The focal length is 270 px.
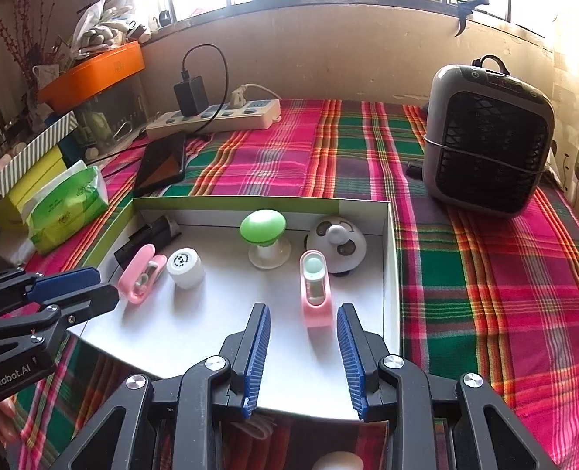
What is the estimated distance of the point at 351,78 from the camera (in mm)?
446

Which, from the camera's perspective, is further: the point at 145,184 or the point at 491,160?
the point at 145,184

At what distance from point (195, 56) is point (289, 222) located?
1.643 feet

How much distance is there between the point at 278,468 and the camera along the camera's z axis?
0.342 feet

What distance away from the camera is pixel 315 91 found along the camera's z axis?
482 millimetres

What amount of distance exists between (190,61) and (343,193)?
19.34 inches

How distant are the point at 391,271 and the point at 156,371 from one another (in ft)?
0.556

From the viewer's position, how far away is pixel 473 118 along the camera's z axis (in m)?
0.159

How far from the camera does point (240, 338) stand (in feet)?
0.298

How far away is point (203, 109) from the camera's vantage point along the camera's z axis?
43.0 centimetres

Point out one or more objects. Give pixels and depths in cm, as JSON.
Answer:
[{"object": "grey heater", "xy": [488, 137], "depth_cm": 16.1}, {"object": "pink clip", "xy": [315, 290], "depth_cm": 15.9}]

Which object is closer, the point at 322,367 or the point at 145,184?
the point at 322,367

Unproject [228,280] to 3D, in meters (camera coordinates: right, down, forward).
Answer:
(-0.046, 0.034, 0.197)

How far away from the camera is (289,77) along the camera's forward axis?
18.69 inches

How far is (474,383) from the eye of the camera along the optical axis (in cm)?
5.7

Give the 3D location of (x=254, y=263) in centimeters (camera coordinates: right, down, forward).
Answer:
(-2.7, 2.2, 20.4)

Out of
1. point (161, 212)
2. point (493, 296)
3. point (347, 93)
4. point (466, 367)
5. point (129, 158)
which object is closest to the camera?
point (466, 367)

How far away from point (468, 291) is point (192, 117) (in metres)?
0.471
